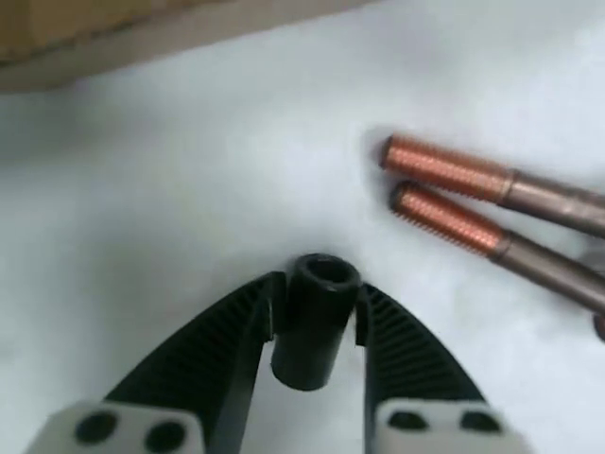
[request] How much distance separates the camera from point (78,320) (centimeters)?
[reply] Roughly 12.9 cm
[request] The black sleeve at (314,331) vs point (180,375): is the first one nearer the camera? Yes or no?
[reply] No
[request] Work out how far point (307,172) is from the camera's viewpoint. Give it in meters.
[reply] Roughly 0.106 m
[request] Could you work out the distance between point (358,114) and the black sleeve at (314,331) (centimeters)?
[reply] Roughly 5.6 cm
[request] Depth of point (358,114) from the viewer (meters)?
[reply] Roughly 0.100 m
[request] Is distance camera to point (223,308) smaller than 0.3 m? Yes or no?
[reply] Yes
